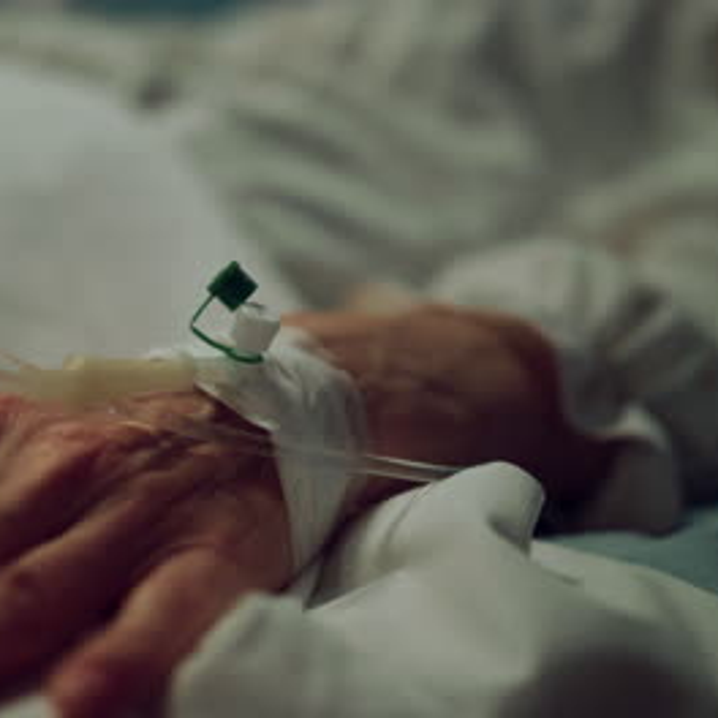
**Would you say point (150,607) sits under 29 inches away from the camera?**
yes

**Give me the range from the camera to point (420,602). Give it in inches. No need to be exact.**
12

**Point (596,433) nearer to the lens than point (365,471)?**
no

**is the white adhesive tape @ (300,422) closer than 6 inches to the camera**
no

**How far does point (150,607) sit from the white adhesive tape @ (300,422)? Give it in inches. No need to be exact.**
3

